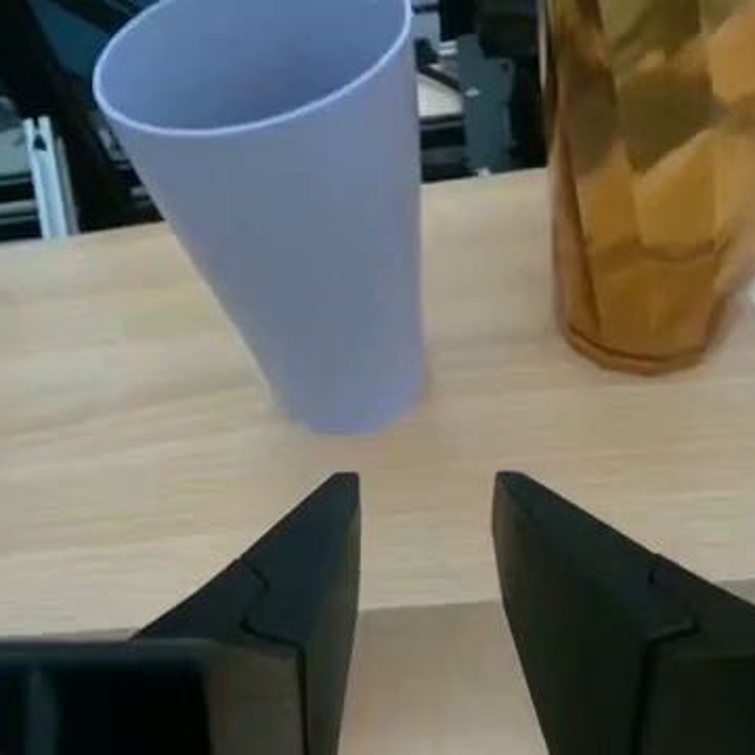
How much more forward travel do the fingers need to be level with the amber tumbler, in centimeters? Roughly is fine. 7cm
What direction, left or right, puts the gripper in line with the cup located at [254, 91]? left
Is the amber tumbler located at the right of the gripper, in this picture? Answer yes or no. yes
How far does the cup located at [254, 91] lie from the point of view of this shot, in centimeters? Roughly is fine. 19cm
